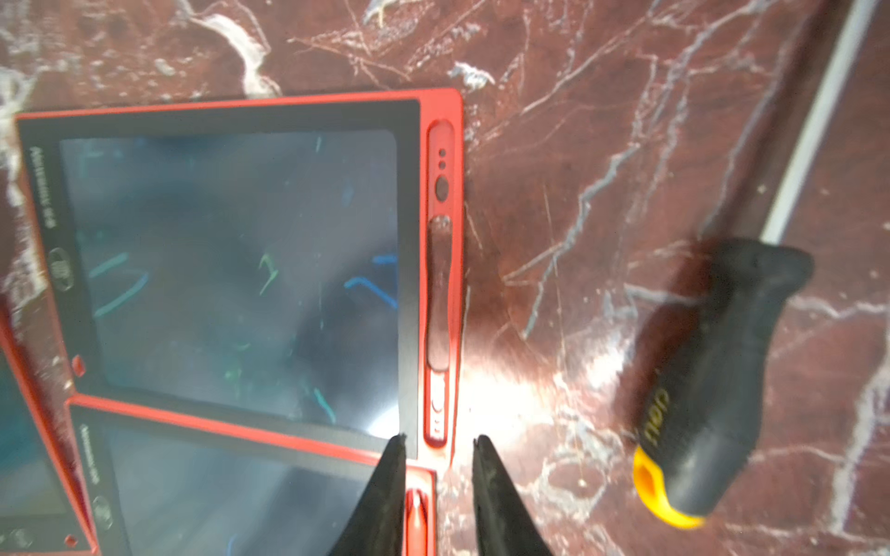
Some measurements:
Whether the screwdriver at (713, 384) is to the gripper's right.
yes
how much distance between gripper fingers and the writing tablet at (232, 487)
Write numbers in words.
fourteen centimetres
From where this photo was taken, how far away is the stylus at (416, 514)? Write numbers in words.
fifteen centimetres
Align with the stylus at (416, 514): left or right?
left
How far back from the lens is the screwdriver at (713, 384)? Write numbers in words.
nine centimetres
